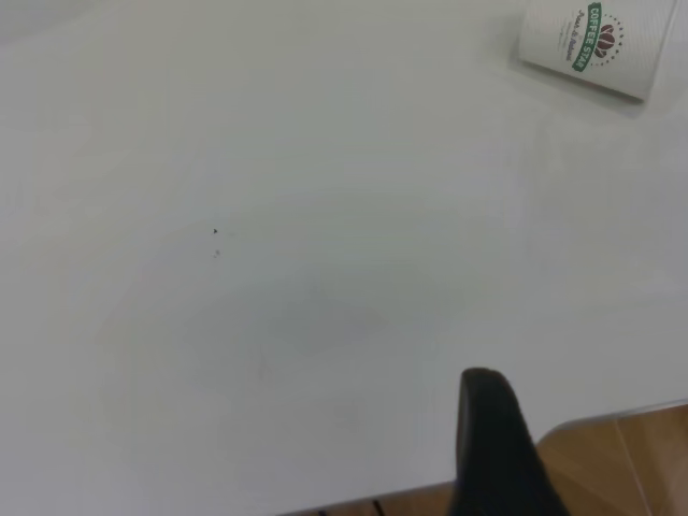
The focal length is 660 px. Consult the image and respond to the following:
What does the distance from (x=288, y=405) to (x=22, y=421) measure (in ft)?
0.657

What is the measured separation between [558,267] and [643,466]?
1059 millimetres

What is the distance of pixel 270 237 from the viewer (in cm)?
55.4

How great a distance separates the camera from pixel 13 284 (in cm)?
54.8

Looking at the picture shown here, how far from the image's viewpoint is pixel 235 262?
0.545m

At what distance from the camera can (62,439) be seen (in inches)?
19.34

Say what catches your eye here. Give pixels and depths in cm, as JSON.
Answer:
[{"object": "cup", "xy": [602, 39], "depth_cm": 54.3}]

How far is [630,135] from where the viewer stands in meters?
0.575

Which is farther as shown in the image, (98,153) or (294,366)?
(98,153)

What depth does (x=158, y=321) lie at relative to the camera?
526mm

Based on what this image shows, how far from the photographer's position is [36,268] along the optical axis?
1.816 feet

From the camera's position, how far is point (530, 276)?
0.525 meters

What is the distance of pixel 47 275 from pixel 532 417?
0.402 m

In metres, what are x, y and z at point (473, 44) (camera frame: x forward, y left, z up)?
(0.629, -0.116, 0.210)

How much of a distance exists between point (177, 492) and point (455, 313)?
0.798ft

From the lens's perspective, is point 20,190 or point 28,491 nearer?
point 28,491

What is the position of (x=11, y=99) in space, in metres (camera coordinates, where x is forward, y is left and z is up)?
(0.632, 0.323, 0.159)

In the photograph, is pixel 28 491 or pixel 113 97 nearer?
pixel 28 491
